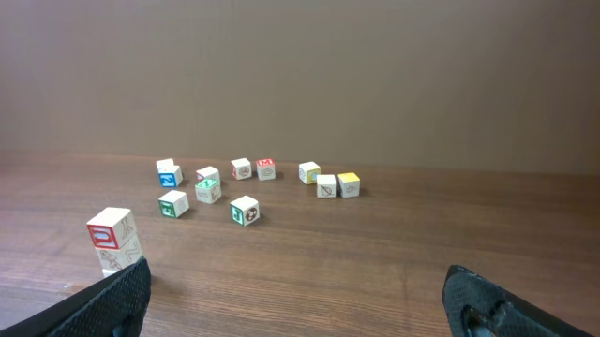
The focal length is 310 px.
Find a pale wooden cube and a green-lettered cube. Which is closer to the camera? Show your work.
Pale wooden cube: pixel (245, 205), depth ≈ 44.3 cm
Green-lettered cube: pixel (207, 187), depth ≈ 49.4 cm
Depths: 44.3 < 49.4
Answer: pale wooden cube
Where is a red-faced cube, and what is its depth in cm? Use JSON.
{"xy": [111, 226], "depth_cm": 29.5}
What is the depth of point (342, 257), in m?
0.377
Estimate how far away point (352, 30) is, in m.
0.527
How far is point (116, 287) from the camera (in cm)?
7.7
